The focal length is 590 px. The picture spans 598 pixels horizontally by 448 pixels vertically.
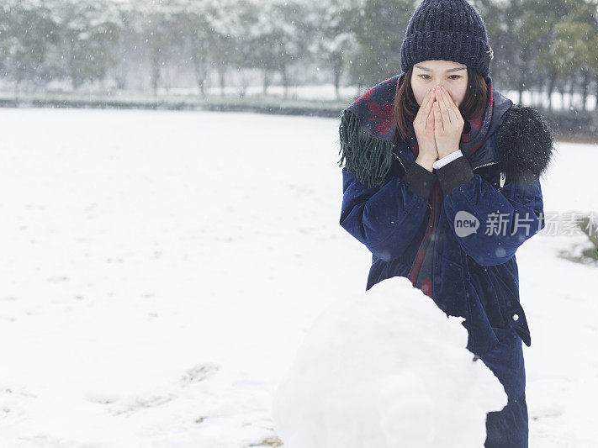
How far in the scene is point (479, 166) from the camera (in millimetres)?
1691

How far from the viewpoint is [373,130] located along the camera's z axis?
170 cm

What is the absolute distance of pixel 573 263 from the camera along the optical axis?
21.8ft

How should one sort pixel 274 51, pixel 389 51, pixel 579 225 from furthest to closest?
1. pixel 274 51
2. pixel 389 51
3. pixel 579 225

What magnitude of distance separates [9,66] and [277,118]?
19.9m

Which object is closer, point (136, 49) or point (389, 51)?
point (389, 51)

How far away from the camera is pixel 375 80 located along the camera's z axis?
23.4 meters

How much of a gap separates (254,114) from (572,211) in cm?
2165

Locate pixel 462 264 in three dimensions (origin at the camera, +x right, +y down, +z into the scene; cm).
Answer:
(47, 12, 170)

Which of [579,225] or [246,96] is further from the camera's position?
[246,96]

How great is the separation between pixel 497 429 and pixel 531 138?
86 cm

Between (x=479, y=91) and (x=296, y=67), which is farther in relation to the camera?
(x=296, y=67)

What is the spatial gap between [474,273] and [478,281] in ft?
0.08

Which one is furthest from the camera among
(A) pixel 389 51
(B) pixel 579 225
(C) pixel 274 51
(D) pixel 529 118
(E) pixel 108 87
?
(E) pixel 108 87

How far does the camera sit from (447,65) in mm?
1671

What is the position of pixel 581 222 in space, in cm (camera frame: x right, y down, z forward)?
(338, -2, 706)

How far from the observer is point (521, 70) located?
2359 cm

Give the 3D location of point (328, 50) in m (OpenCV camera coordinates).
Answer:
(1.50, -8.83, 30.02)

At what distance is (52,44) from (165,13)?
6.62m

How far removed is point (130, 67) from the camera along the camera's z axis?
167ft

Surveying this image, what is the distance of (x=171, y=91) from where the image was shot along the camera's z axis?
54141mm

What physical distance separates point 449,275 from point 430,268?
6cm

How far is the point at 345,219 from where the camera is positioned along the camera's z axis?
1747 mm
